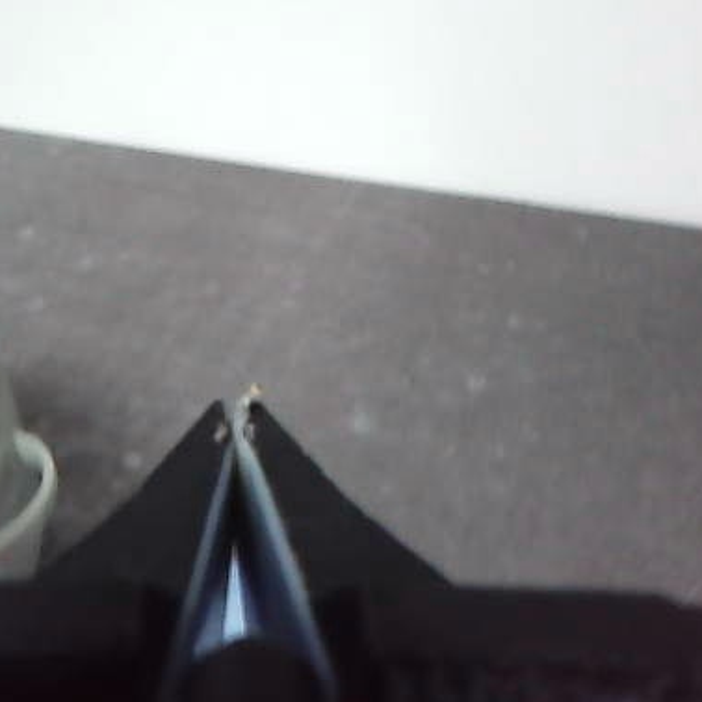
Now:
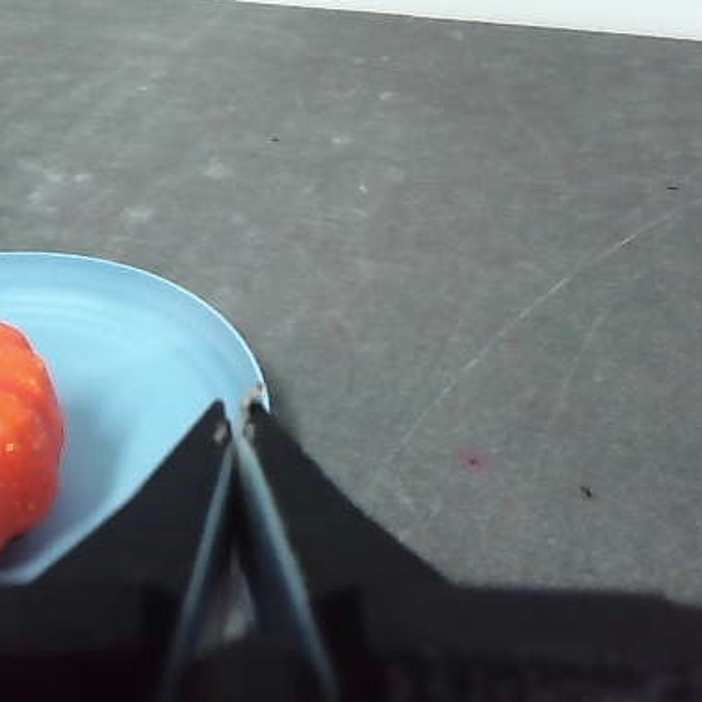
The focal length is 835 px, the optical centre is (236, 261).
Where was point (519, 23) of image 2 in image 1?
[641, 214]
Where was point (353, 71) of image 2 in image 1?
[481, 285]
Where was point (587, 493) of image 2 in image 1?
out of view
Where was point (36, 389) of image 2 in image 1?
out of view
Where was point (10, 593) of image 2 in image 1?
on the gripper
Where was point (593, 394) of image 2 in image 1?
out of view
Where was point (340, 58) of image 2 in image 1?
[468, 265]
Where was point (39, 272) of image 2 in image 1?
hidden
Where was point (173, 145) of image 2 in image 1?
[320, 387]
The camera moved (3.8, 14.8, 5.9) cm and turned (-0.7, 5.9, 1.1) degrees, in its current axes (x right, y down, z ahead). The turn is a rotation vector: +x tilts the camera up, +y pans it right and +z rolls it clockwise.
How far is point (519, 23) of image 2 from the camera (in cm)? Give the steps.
Match in image 1: (641, 214)
Lens distortion: small
With the camera's turn undone = (641, 214) rotated by (0.7, -5.9, -1.1) degrees = (539, 199)
Disparity in y = 199 - 23 = 176 px
Pixels from centre = 199 - 261 = -62 px
Depth = (focal length × move down - pixels from centre × move ahead) / disparity = (835 × 14.8 - (-62) × 5.9) / 176 = (12358 - (-365.8)) / 176 = 12723.8 / 176 = 72.3 cm
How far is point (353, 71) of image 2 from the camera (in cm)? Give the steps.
Match in image 1: (481, 285)
Lens distortion: small
With the camera's turn undone = (481, 285) rotated by (0.7, -5.9, -1.1) degrees = (390, 271)
Disparity in y = 271 - 71 = 200 px
Pixels from centre = 271 - 261 = 10 px
Depth = (focal length × move down - pixels from centre × move ahead) / disparity = (835 × 14.8 - 10 × 5.9) / 200 = (12358 - 59) / 200 = 12299 / 200 = 61.5 cm
